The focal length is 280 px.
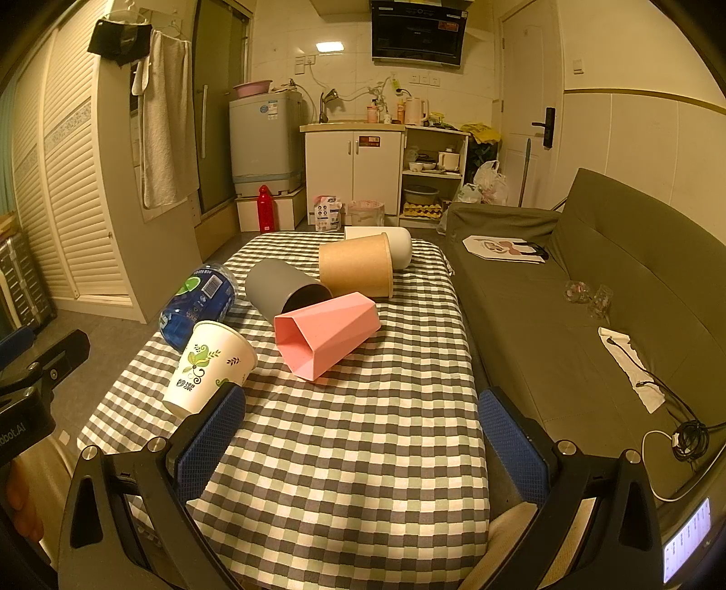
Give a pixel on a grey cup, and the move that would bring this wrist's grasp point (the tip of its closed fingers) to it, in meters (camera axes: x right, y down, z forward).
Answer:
(284, 290), offset (-0.082, -0.051, 0.148)

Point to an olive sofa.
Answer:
(590,295)

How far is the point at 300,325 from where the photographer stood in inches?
9.07

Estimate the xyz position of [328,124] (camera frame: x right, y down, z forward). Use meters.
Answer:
(-0.250, -1.271, 1.672)

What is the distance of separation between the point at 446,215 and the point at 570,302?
4.685 ft

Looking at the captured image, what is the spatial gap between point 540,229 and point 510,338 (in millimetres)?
774

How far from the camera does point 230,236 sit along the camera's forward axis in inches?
76.35

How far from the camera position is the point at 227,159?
1725 millimetres

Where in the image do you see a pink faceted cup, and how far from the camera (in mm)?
(327, 333), 241 mm

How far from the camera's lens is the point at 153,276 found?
111.1cm

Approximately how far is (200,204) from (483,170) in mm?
2046

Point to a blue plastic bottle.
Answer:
(199, 304)

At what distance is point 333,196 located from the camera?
197.9 centimetres

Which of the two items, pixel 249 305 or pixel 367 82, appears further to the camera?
pixel 367 82

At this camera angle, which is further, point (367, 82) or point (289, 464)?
point (367, 82)

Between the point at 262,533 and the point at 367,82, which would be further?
the point at 367,82

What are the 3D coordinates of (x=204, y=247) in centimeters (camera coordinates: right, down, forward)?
(-105.3, -38.0, 161.8)

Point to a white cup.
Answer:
(394, 245)

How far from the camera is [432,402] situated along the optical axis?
0.236 meters

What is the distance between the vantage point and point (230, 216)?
74.24 inches

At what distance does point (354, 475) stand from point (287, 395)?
0.321 feet

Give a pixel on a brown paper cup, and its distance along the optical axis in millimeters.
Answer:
(356, 268), 334 millimeters

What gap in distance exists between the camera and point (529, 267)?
3.044 feet
